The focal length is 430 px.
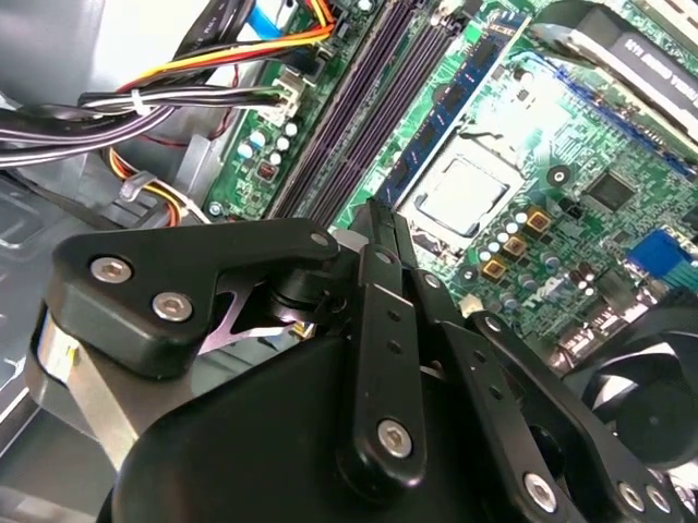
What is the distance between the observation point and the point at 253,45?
161 mm

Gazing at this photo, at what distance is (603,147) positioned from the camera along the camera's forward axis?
8.59 inches

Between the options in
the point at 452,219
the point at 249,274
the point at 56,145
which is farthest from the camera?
the point at 452,219

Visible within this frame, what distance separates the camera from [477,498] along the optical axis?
0.224 ft

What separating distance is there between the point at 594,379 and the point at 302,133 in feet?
0.66

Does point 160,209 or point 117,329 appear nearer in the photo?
point 117,329

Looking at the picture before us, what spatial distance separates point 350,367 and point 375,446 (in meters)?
0.02

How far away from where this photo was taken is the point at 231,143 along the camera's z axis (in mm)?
236

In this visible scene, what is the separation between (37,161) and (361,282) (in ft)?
0.49

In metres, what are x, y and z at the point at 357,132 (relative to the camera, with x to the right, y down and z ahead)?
(0.005, -0.064, 0.219)

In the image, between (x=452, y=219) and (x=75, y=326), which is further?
(x=452, y=219)

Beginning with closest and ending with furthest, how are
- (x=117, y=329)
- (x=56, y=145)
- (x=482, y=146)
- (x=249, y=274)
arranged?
(x=117, y=329) < (x=249, y=274) < (x=56, y=145) < (x=482, y=146)

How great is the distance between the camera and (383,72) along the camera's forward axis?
0.20 m

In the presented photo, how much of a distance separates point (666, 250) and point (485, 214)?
0.10 m

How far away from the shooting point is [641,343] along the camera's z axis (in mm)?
213

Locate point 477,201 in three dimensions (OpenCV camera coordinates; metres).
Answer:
(0.070, -0.031, 0.233)

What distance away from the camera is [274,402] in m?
0.07

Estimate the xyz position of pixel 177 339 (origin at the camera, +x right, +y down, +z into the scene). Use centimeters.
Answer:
(-2.7, 1.3, 6.8)

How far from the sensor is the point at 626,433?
0.617 ft

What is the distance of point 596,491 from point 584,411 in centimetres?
2.2

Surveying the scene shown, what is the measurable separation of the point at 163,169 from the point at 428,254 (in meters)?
0.17

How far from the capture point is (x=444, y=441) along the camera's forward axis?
2.99 inches

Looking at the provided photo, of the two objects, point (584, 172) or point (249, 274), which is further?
point (584, 172)
